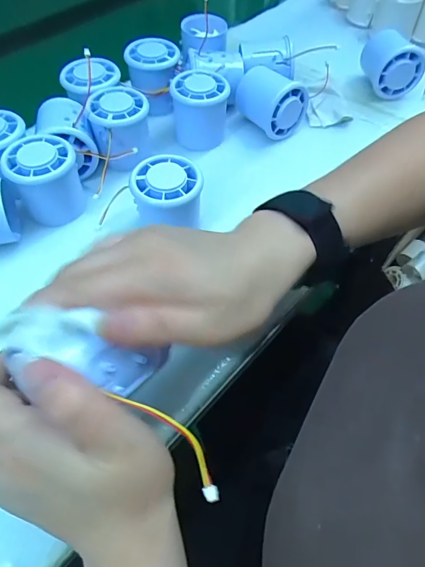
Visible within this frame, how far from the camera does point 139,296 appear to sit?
0.167m

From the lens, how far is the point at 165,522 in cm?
17.4

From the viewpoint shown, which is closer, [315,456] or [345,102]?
[315,456]

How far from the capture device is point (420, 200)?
0.260 m

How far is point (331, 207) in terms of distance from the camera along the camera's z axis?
8.51 inches

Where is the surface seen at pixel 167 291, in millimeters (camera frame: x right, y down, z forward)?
(-19, 3, 171)

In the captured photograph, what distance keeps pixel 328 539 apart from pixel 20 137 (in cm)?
34.5

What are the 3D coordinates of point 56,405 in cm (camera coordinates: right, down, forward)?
(-5.5, 4.3, 14.2)

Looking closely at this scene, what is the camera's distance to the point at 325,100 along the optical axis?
0.443m

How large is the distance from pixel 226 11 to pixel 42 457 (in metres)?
1.546

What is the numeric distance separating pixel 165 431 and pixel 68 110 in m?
0.289

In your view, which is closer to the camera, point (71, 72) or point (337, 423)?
point (337, 423)

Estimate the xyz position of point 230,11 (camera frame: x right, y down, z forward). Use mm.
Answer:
(63, -918, 1351)

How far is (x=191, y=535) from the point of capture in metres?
0.315

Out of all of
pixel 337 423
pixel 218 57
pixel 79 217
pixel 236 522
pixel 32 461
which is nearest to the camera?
pixel 32 461

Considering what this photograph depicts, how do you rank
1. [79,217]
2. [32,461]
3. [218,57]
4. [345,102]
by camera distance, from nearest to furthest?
[32,461]
[79,217]
[218,57]
[345,102]

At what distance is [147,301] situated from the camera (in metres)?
0.168

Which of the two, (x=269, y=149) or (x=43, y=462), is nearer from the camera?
(x=43, y=462)

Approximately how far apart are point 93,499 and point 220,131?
358mm

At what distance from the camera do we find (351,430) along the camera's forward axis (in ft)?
0.550

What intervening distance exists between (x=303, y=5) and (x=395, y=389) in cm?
64.1

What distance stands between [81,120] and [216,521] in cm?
36.0

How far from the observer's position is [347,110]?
44.4 centimetres
